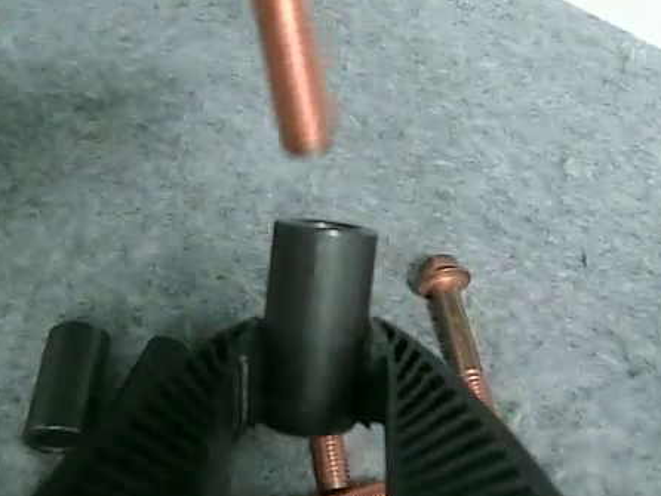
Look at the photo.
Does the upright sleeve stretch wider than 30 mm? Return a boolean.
false
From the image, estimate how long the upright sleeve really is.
39 mm
